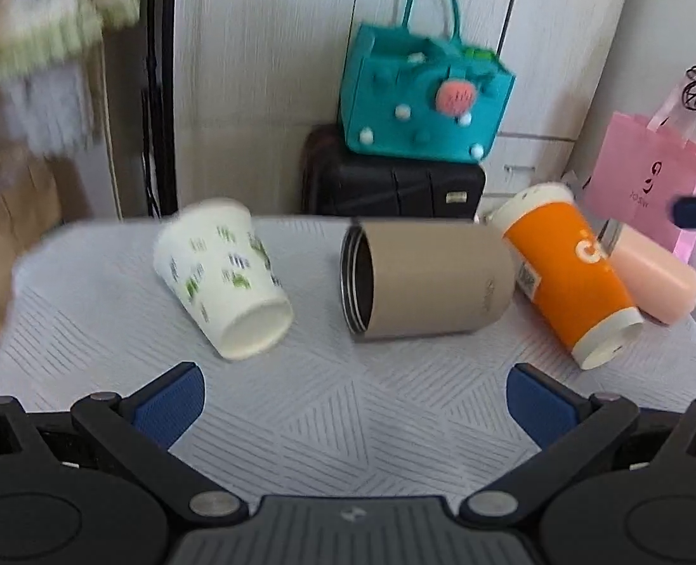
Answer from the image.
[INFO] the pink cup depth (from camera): 36.1 cm.
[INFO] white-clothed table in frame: True.
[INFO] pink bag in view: True.
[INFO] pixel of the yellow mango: Not in this picture.
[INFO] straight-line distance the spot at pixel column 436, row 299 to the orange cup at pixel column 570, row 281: 11.3 cm.
